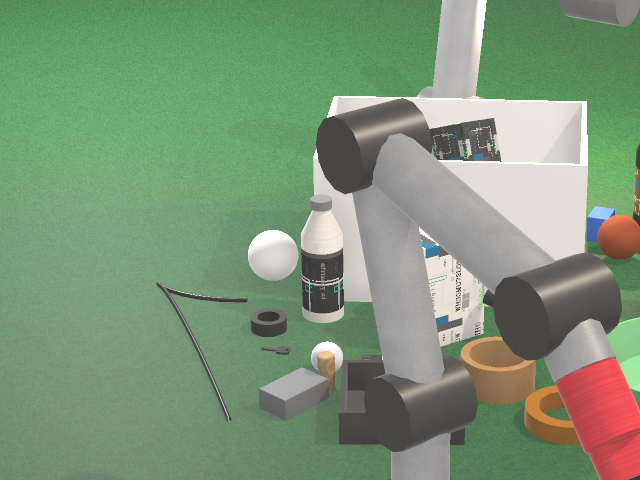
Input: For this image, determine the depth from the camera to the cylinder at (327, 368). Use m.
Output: Approx. 2.40 metres
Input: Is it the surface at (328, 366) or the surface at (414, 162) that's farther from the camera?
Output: The surface at (328, 366)
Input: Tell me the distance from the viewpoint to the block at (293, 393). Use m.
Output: Approx. 2.36 metres
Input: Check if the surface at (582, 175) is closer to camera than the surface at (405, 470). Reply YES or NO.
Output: NO
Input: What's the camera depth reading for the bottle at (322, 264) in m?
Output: Approx. 2.57 metres
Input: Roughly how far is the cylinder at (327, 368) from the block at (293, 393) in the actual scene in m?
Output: Approx. 0.06 metres
